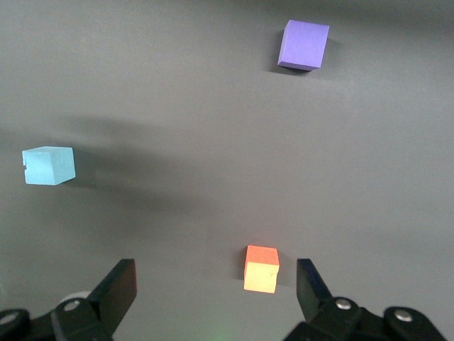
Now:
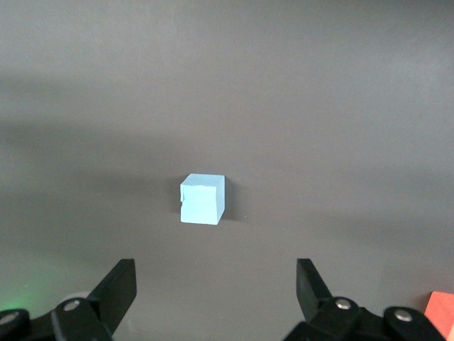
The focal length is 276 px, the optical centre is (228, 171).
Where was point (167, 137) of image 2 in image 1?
[23, 114]
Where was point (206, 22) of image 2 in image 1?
[44, 20]
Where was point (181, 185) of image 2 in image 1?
[23, 151]
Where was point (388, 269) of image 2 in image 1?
[211, 227]
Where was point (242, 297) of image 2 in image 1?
[99, 256]
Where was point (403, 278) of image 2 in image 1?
[224, 234]
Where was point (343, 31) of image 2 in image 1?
[148, 31]
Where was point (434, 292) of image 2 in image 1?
[249, 246]
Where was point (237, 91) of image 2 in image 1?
[75, 77]
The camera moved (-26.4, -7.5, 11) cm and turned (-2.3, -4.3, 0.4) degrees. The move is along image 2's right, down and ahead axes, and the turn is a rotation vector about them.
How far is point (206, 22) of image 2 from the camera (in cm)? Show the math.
Match in image 1: (44, 20)
Lens distortion: small
Corrected for the turn = (44, 20) rotated by (2.3, 4.3, -0.4) degrees = (68, 14)
Disparity in x = 68 - 206 = -138 px
Pixels from centre = 68 - 228 = -160 px
Depth = (focal length × move right - pixels from centre × move ahead) / disparity = (276 × (-26.4) - (-160) × 11) / (-138) = (-7286.4 - (-1760)) / (-138) = -5526.4 / (-138) = 40.0 cm
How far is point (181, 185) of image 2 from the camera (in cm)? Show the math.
Match in image 1: (23, 151)
Lens distortion: small
Corrected for the turn = (23, 151) rotated by (2.3, 4.3, -0.4) degrees = (53, 142)
Disparity in x = 53 - 181 = -128 px
Pixels from centre = 53 - 228 = -175 px
Depth = (focal length × move right - pixels from centre × move ahead) / disparity = (276 × (-26.4) - (-175) × 11) / (-128) = (-7286.4 - (-1925)) / (-128) = -5361.4 / (-128) = 41.9 cm
